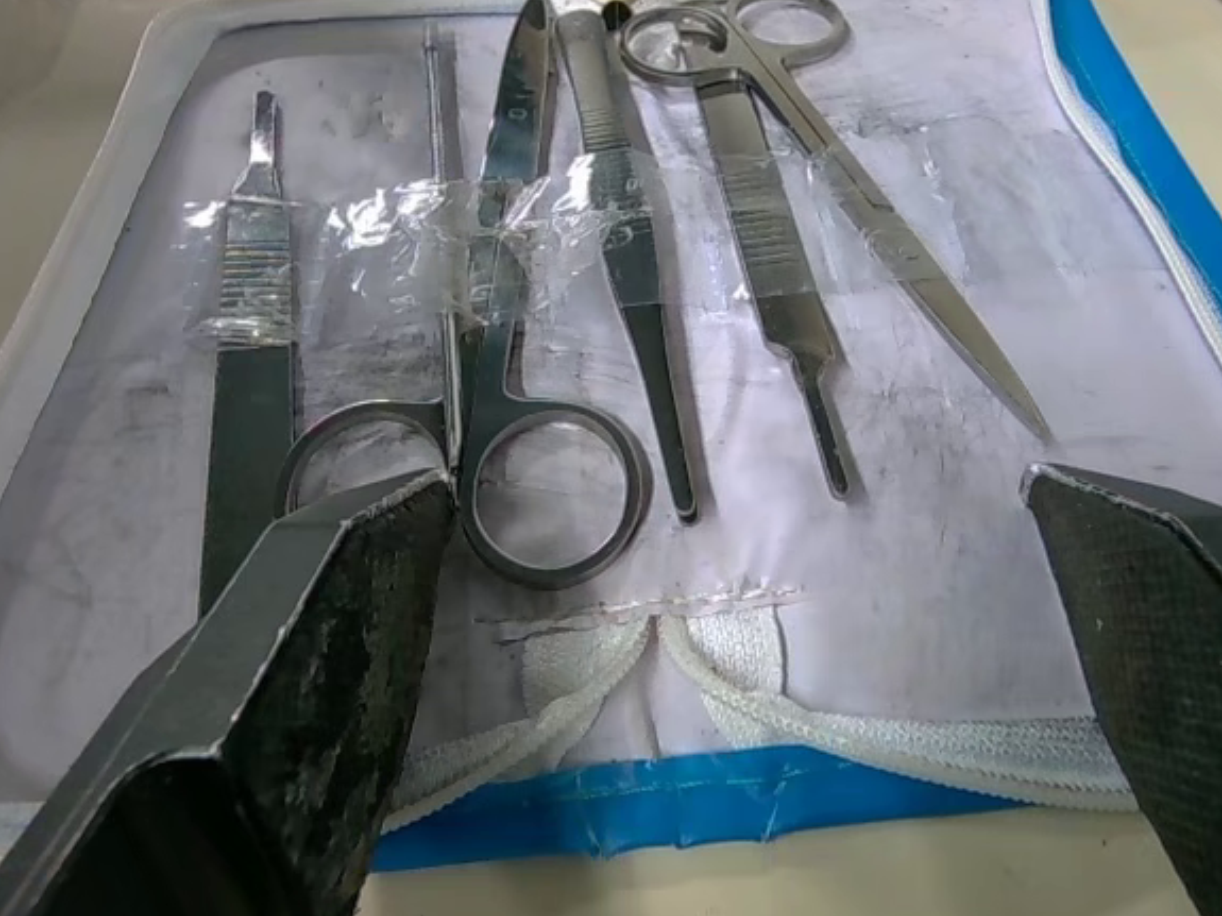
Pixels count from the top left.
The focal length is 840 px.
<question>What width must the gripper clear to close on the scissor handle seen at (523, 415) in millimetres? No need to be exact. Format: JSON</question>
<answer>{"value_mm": 23}</answer>
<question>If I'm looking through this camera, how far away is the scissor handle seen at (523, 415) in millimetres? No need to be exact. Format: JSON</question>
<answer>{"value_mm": 107}</answer>
